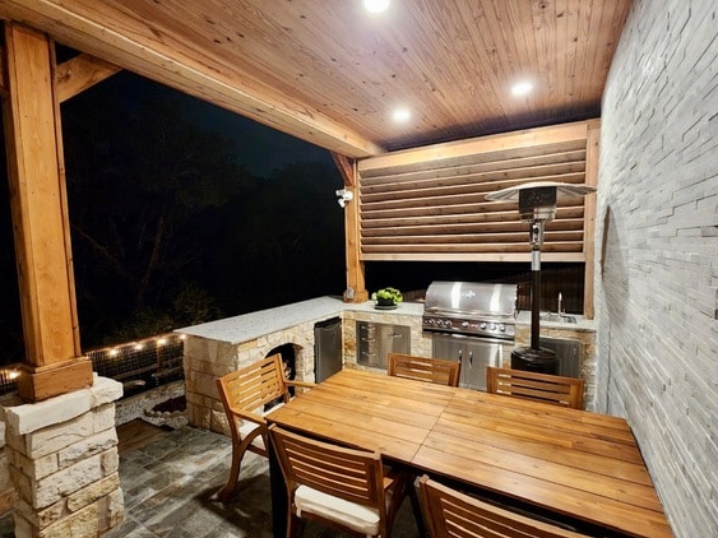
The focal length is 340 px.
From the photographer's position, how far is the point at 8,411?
2.00m

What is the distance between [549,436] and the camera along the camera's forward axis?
175 centimetres

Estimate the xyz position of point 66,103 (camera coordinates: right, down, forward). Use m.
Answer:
(-6.43, -3.66, 7.84)

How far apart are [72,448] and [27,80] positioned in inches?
84.7

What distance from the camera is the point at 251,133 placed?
23.4 metres

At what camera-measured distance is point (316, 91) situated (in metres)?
3.24

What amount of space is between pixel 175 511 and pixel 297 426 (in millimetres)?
1363

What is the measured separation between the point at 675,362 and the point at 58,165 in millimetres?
3270

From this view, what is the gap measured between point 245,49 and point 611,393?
3759 mm

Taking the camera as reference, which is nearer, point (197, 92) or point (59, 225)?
point (59, 225)

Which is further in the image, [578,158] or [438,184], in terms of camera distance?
[438,184]

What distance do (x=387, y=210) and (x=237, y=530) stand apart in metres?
4.03

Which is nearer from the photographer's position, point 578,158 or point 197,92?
point 197,92

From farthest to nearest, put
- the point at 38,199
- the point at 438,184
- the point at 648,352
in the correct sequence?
the point at 438,184 → the point at 38,199 → the point at 648,352

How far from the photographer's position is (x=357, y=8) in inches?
81.6

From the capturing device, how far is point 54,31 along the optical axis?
204cm

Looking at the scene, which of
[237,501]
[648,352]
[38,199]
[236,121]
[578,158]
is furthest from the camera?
[236,121]

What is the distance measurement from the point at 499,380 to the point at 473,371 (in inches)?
64.0

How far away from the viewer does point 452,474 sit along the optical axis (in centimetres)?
149

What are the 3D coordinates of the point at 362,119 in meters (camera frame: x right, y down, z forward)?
(0.06, -1.77, 4.02)

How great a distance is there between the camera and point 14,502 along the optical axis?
2194mm

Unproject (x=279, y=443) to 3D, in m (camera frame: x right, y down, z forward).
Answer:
(-0.38, 0.86, 1.72)

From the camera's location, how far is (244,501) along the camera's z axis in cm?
256
